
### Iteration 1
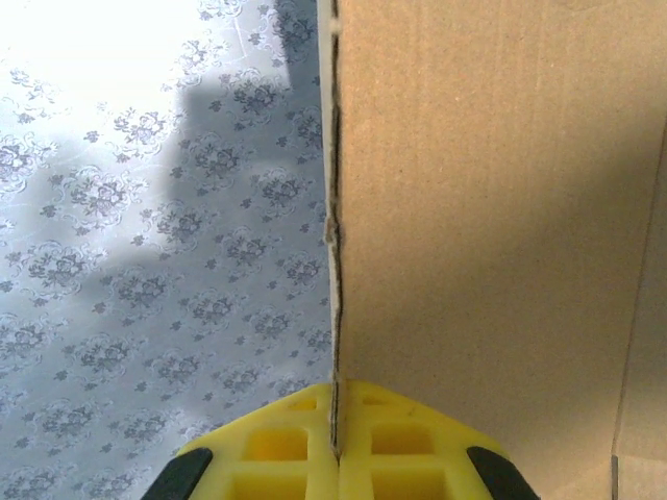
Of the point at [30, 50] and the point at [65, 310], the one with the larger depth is the point at [65, 310].
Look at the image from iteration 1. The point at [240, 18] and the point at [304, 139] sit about 15 cm from each other.

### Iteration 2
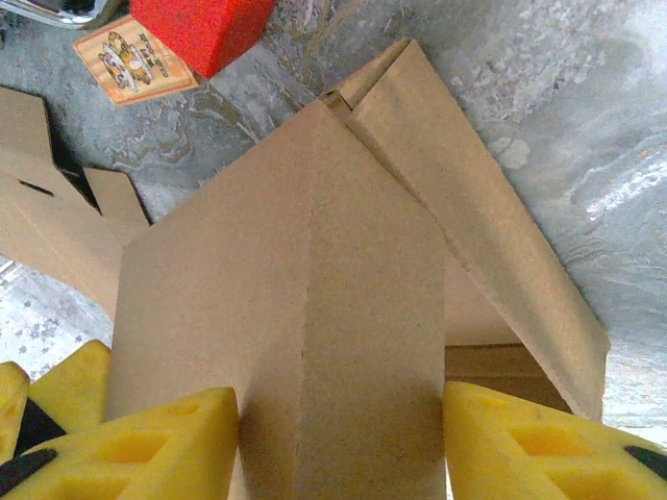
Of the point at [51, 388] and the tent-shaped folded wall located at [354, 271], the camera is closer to the tent-shaped folded wall located at [354, 271].
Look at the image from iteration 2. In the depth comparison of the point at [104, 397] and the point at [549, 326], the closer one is the point at [549, 326].
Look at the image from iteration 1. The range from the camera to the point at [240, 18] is 44 cm.
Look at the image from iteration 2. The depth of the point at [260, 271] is 10 cm.
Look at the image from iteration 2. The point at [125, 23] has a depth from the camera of 14 cm.
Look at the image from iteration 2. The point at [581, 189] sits 13 cm from the camera.
